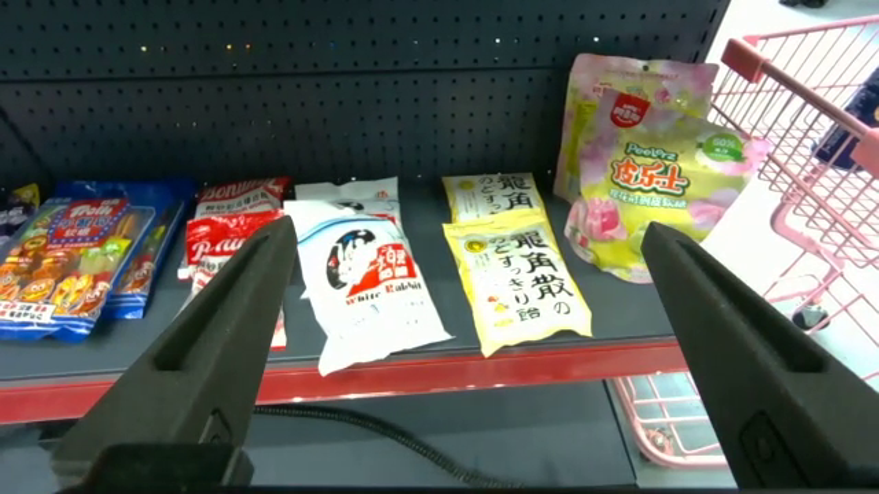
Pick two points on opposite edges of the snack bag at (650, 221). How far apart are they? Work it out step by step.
Actual span ~ 18.7 cm
Edge pixels: (631, 280), (687, 115)
Span in pixels = sqrt((687 - 631)**2 + (280 - 115)**2) = 174 px
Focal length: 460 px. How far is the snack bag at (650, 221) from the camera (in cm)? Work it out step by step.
Distance from the camera = focal length * actual span / span in pixels = 460 * 18.7 / 174 = 49.4 cm
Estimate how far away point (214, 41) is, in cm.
49.6
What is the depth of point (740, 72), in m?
0.516
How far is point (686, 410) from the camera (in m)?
0.816
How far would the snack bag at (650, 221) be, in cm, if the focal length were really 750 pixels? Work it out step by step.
Distance from the camera = focal length * actual span / span in pixels = 750 * 18.7 / 174 = 80.6 cm
